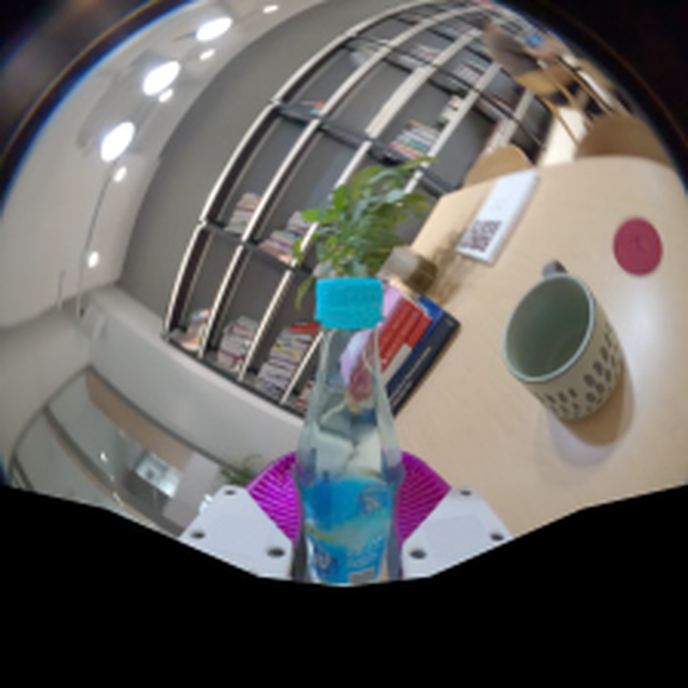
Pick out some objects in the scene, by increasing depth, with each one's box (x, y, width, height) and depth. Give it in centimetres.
1. white QR code sign: [455, 169, 83, 95], 43.0 cm
2. blue book: [387, 298, 74, 117], 43.4 cm
3. green potted plant: [298, 157, 135, 150], 54.5 cm
4. wooden chair: [464, 144, 67, 43], 62.8 cm

